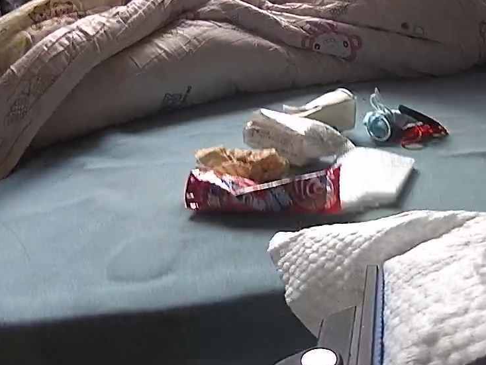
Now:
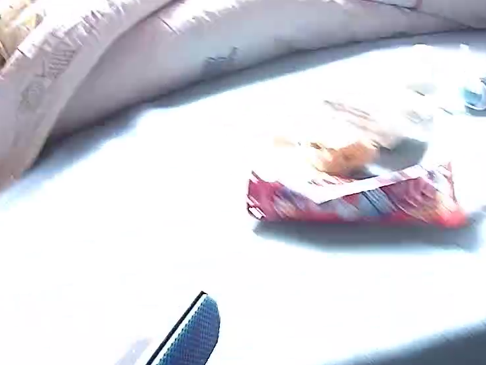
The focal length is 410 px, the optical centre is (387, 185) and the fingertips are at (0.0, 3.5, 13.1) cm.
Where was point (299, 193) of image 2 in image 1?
[223, 188]
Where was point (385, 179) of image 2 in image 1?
[285, 180]
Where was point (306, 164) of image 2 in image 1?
[233, 172]
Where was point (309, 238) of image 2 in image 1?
[231, 224]
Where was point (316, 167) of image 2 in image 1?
[240, 174]
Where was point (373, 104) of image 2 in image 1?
[288, 131]
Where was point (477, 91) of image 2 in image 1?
[381, 125]
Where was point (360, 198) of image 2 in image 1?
[267, 193]
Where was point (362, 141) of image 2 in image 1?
[276, 156]
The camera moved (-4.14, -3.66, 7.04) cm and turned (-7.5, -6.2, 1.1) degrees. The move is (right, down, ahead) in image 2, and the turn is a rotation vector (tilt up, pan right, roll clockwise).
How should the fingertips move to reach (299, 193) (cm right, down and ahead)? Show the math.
In image 1: (223, 188)
Lens distortion: small
With the camera's turn undone = (223, 188) rotated by (7.5, 6.2, -1.1) degrees = (271, 138)
Shift in y = 138 - 193 = -55 px
Pixels from centre = 138 - 185 = -47 px
Depth = (focal length * move down - pixels from centre * move ahead) / shift = (410 * (-3.66) - (-47) * 7.04) / (-55) = (-1500.6 - (-330.88)) / (-55) = -1169.72 / (-55) = 21.3 cm
Right of the camera = (x - centre x) * depth / focal length = (299 - 387) * 21.3 / 410 = -4.6 cm
Down from the camera = (y - centre y) * depth / focal length = (193 - 185) * 21.3 / 410 = 0.4 cm
From the fingertips = (right, down, depth) - fingertips = (-4.6, 0.4, 21.3) - (0.0, 3.5, 13.1) = (-4.6, -3.1, 8.2) cm
Between the fingers? no
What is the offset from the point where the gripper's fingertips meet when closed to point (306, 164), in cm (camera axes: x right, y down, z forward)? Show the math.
In image 1: (233, 172)
Lens distortion: small
With the camera's turn undone = (233, 172) rotated by (7.5, 6.2, -1.1) degrees = (280, 122)
Shift in y = 122 - 164 = -42 px
Pixels from centre = 122 - 185 = -63 px
Depth = (focal length * move down - pixels from centre * move ahead) / shift = (410 * (-3.66) - (-63) * 7.04) / (-42) = (-1500.6 - (-443.52)) / (-42) = -1057.08 / (-42) = 25.2 cm
Right of the camera = (x - centre x) * depth / focal length = (306 - 387) * 25.2 / 410 = -5.0 cm
Down from the camera = (y - centre y) * depth / focal length = (164 - 185) * 25.2 / 410 = -1.3 cm
From the fingertips = (right, down, depth) - fingertips = (-5.0, -1.3, 25.2) - (0.0, 3.5, 13.1) = (-5.0, -4.8, 12.1) cm
Between the fingers? no
